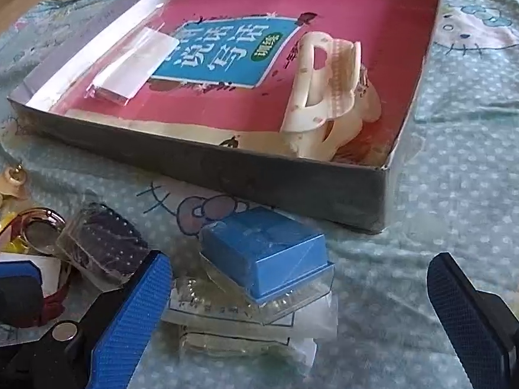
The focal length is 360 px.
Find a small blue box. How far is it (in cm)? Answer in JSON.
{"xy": [271, 254], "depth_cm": 10.9}
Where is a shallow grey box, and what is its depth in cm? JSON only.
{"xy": [353, 195], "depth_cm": 12.9}
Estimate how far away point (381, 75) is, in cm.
20.2
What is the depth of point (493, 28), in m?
0.22
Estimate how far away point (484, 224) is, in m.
0.13
